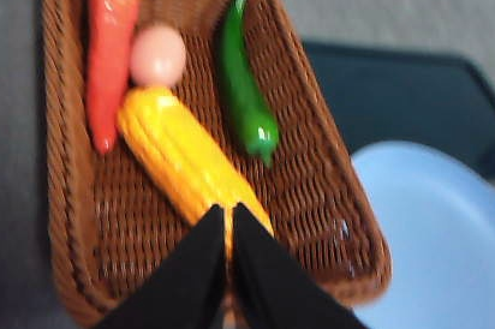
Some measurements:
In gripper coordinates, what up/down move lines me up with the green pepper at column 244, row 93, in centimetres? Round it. Down 8 centimetres
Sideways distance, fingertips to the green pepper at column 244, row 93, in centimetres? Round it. Right 1 centimetre
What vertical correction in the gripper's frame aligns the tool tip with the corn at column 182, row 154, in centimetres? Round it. Down 8 centimetres
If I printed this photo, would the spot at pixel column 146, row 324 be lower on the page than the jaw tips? Yes
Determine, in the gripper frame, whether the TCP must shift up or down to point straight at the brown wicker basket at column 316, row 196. Down
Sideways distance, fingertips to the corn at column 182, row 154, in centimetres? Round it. Left 3 centimetres
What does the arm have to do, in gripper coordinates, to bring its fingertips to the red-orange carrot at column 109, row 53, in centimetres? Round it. Left 8 centimetres, down 4 centimetres, forward 26 centimetres
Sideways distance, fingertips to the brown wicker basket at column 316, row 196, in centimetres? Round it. Right 6 centimetres
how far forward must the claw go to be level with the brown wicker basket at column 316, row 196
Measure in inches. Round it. 9 inches
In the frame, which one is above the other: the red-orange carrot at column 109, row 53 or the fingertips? The red-orange carrot at column 109, row 53
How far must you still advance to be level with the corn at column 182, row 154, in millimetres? 194 millimetres
